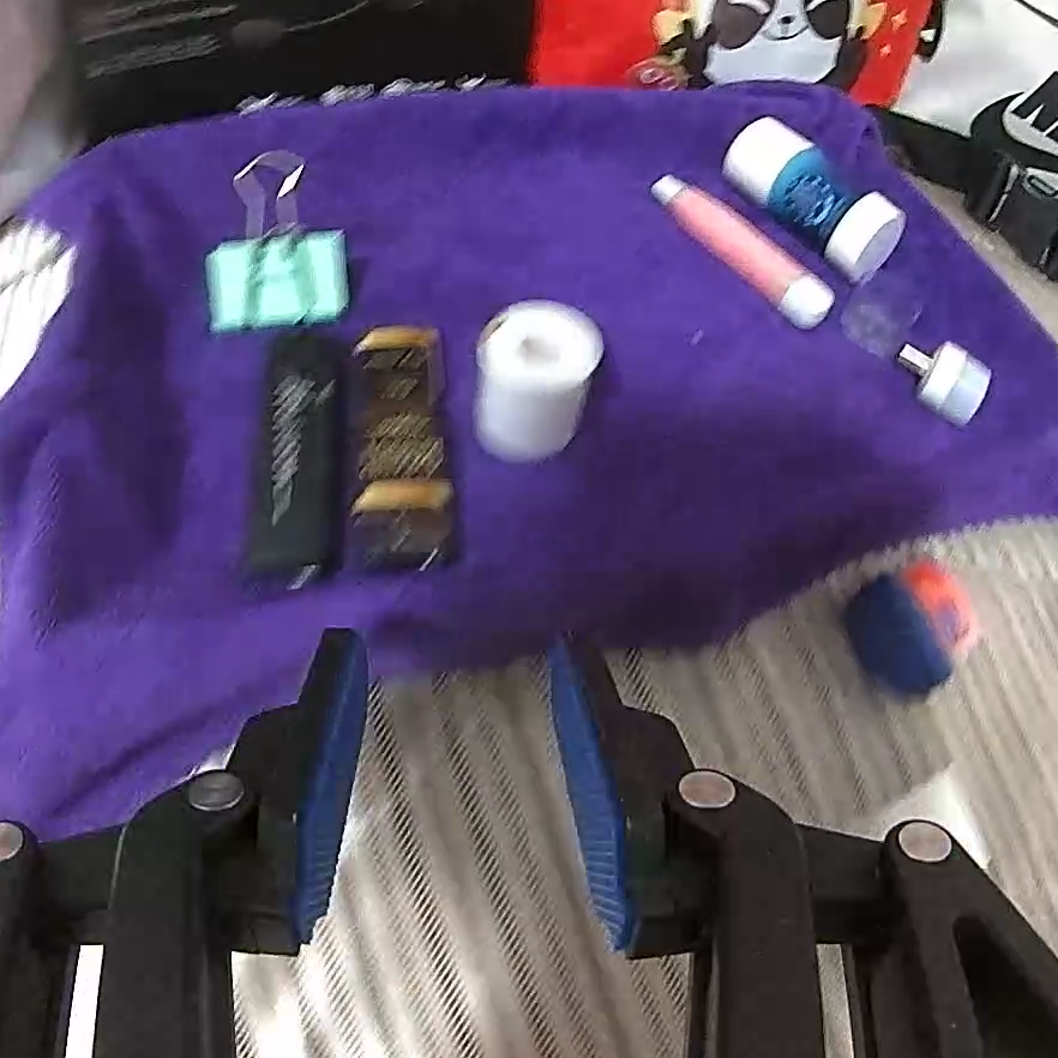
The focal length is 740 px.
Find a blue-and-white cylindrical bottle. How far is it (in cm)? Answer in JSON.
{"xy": [813, 196], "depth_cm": 25.4}
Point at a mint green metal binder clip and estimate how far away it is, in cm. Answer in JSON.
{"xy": [276, 280], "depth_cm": 22.4}
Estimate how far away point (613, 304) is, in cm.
24.4
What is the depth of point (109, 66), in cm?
24.9
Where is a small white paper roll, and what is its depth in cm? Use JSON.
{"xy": [537, 382], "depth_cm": 18.3}
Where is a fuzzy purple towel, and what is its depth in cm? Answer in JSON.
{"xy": [591, 496], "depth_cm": 19.8}
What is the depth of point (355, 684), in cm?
10.6
